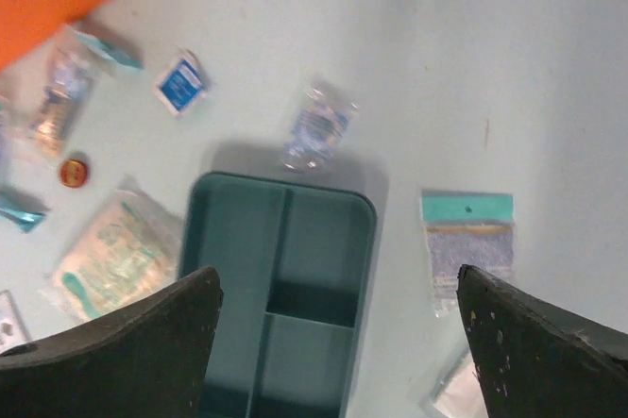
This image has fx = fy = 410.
Q1. The distance from the gripper fingertips to the dark teal tray at pixel (281,235) is what? Give it in inches. Tell me briefly.
A1. The gap is 8.3 in.

Q2. Camera distance of the packet at pixel (467,219)? Give it in inches. Tell me briefly.
A2. 13.4 in.

Q3. Sideways, where's the packet at pixel (467,219) compared to the fingertips? Give it in inches. Tell me briefly.
A3. Roughly 4.2 in right.

